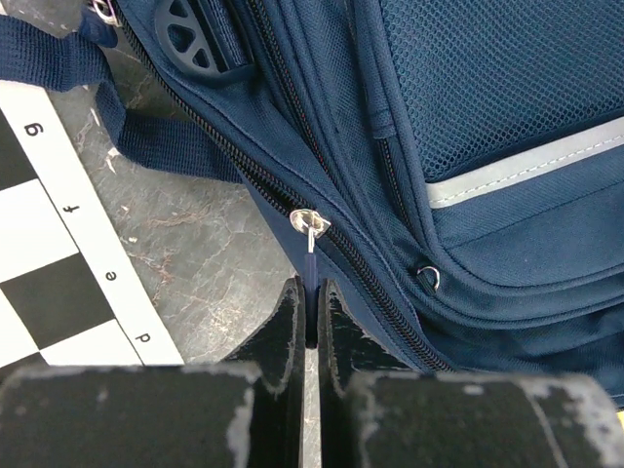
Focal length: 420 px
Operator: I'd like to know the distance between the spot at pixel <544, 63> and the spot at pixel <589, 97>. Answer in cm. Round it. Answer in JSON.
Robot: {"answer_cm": 2}
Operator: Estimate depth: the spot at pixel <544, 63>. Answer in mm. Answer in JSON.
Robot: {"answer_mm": 136}
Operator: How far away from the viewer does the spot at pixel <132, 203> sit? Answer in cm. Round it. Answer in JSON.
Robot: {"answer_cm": 20}
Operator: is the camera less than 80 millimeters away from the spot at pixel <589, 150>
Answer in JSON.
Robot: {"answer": false}
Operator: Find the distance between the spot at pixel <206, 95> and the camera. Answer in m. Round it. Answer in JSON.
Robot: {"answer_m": 0.13}
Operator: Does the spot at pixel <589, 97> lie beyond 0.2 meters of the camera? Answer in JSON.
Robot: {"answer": false}
